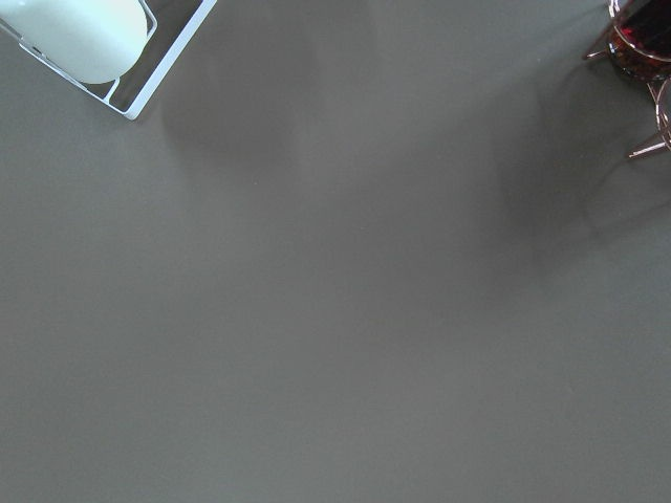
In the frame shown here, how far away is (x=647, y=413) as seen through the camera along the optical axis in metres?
0.362

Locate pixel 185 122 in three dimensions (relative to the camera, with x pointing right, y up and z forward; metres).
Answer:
(-0.131, 0.115, 0.424)

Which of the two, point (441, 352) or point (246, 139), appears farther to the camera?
point (246, 139)

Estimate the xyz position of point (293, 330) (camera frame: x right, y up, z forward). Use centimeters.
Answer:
(-3.5, -6.2, 39.4)

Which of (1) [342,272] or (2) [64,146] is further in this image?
(2) [64,146]

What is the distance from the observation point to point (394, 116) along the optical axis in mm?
407

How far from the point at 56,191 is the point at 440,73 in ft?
1.138

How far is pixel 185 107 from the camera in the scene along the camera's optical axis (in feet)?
1.395

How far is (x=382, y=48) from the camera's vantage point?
0.415m

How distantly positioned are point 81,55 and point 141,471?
0.315 m

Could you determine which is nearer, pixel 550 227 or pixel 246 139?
pixel 550 227

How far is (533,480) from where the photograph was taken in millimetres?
364

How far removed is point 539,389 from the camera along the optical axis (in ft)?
1.218

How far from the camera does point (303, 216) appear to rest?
40.4 centimetres

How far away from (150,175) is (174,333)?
0.137 m

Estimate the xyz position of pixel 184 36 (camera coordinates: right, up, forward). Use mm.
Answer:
(-133, 192, 428)

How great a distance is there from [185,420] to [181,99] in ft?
0.894

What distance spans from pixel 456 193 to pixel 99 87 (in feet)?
1.049

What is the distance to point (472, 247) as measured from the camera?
0.389m

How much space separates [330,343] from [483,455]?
14.3 cm

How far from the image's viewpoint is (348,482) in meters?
0.376
